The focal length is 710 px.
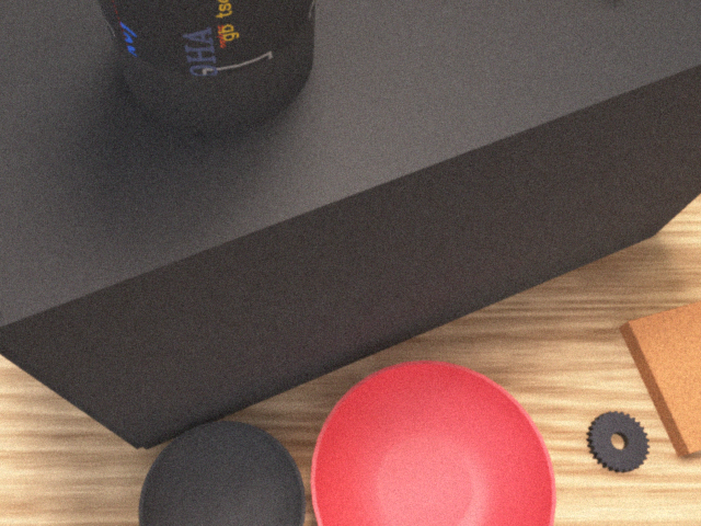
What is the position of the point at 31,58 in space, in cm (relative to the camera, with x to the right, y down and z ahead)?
(-14.5, -9.3, 31.7)

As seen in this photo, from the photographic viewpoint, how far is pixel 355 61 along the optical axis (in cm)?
32.8

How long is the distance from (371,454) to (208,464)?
12.9 cm

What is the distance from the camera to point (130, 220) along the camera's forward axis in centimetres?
28.9

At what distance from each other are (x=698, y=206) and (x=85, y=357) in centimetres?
58.0

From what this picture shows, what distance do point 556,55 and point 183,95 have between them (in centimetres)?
17.5

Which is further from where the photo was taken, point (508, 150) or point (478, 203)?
point (478, 203)

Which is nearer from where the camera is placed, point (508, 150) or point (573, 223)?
point (508, 150)

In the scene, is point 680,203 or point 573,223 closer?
point 573,223

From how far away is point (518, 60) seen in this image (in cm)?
33.4

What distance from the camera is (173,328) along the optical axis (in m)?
0.349

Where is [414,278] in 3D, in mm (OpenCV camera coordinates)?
(41, 10, 454)

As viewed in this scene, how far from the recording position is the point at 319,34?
13.10 inches

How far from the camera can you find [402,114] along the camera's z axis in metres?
0.319

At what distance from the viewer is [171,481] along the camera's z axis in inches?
21.34

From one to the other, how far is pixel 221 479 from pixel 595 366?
32.5 cm

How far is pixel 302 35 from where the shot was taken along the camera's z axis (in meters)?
0.287
